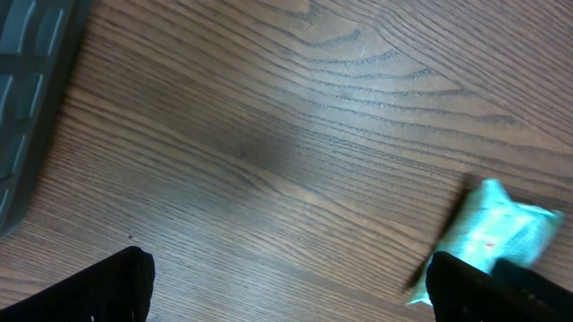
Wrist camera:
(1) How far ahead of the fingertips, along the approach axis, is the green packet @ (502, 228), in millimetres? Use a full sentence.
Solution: In the gripper's forward direction, the gap from the tips to the green packet @ (502, 228) measures 113 mm.
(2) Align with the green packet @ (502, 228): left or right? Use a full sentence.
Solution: Measured against the claw, the green packet @ (502, 228) lies right.
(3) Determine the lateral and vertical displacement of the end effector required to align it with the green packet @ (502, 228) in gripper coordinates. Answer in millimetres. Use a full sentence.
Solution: The alignment correction needed for the green packet @ (502, 228) in the gripper's own frame is 172 mm to the right and 77 mm down.
